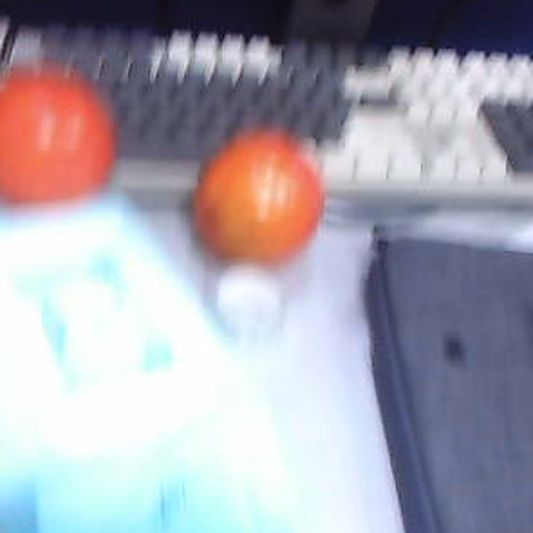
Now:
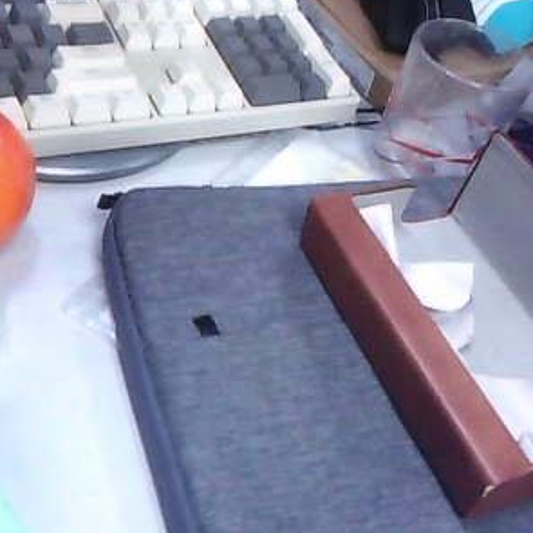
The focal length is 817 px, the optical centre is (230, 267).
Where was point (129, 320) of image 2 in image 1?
[387, 341]
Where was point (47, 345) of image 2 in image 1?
[315, 348]
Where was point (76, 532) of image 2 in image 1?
[328, 496]
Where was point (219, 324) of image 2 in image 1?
[467, 356]
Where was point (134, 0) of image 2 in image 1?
[419, 77]
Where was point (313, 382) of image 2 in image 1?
out of view
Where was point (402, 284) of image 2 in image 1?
out of view
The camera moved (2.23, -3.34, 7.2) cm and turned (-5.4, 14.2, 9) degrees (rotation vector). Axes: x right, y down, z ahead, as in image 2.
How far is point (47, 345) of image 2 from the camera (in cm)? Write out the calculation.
In image 1: (315, 348)
Lens distortion: small
Without the rotation = (315, 348) rotated by (5.4, -14.2, -9) degrees = (118, 273)
Parallax in y = 273 - 345 = -72 px
Pixels from centre = 273 - 267 = 6 px
Depth = (focal length * move down - pixels from centre * move ahead) / parallax = (817 * (-3.34) - 6 * 7.2) / (-72) = (-2728.78 - 43.2) / (-72) = -2771.98 / (-72) = 38.5 cm
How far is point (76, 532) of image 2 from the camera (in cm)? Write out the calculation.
In image 1: (328, 496)
Lens distortion: small
Without the rotation = (328, 496) rotated by (5.4, -14.2, -9) degrees = (153, 412)
Parallax in y = 412 - 532 = -120 px
Pixels from centre = 412 - 267 = 145 px
Depth = (focal length * move down - pixels from centre * move ahead) / parallax = (817 * (-3.34) - 145 * 7.2) / (-120) = (-2728.78 - 1044) / (-120) = -3772.78 / (-120) = 31.4 cm
